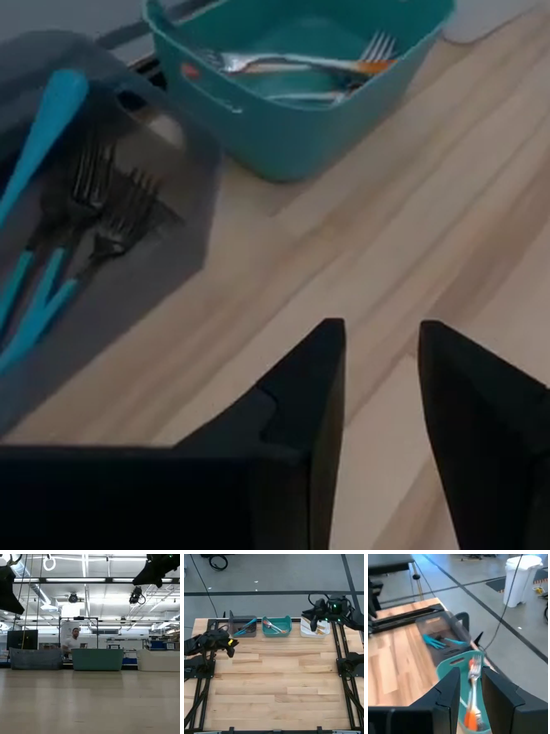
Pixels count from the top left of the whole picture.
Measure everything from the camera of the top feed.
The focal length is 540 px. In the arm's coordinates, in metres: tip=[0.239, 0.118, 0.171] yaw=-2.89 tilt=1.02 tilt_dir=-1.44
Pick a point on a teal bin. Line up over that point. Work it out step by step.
Teal bin: at (388, 20)
Spot straight below the gripper: (294, 529)
Error right in the picture ≈ 0.050 m
Error up in the picture ≈ 0.365 m
Picture right, in the arm's axes = (cos(yaw), sin(yaw)) = (cos(-2.89), sin(-2.89)) = (-0.969, -0.249)
Picture up, in the arm's axes = (-sin(yaw), cos(yaw)) = (0.249, -0.969)
Move = error right × picture right + error up × picture up = 0.050 × (-0.969, -0.249) + 0.365 × (0.249, -0.969) = (0.042, -0.366) m
Goal = tip + move = (0.239, 0.118) + (0.042, -0.366) = (0.281, -0.248) m
Length of the move = √(0.042² + (-0.366)²) = 0.368 m
Lined up before the move (within 0.02 m)? 0.368 ≥ 0.02, so no
